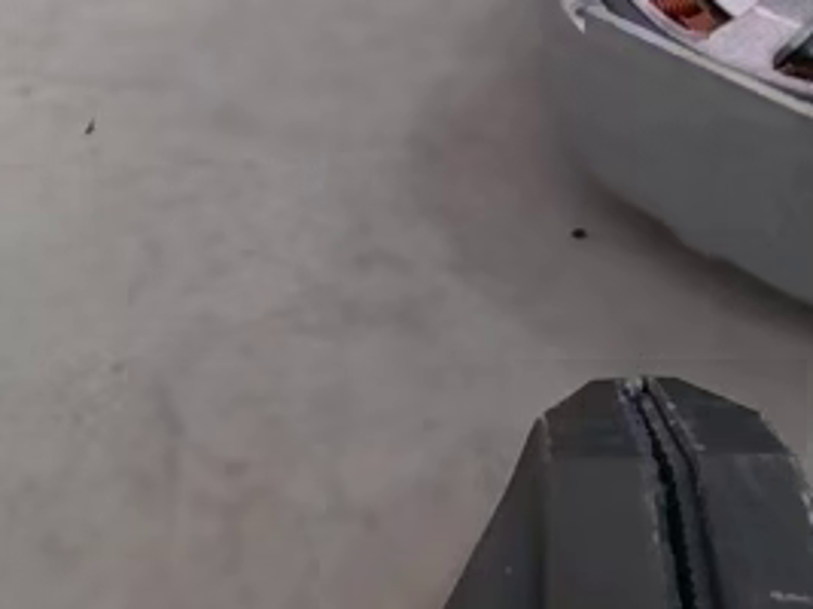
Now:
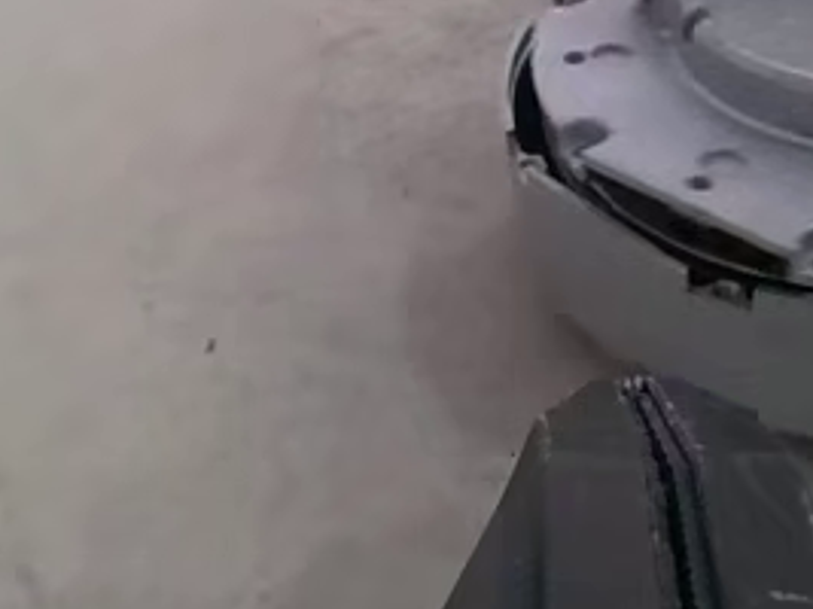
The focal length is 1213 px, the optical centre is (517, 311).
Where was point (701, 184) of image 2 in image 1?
moved
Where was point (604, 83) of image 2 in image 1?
moved
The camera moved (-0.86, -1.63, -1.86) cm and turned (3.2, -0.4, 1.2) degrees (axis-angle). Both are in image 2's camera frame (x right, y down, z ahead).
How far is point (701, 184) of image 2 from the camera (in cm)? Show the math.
Match in image 1: it moved, so can't triangulate
Depth ≈ 12.8 cm
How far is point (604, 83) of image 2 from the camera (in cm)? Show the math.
Match in image 1: it moved, so can't triangulate
Depth ≈ 14.5 cm
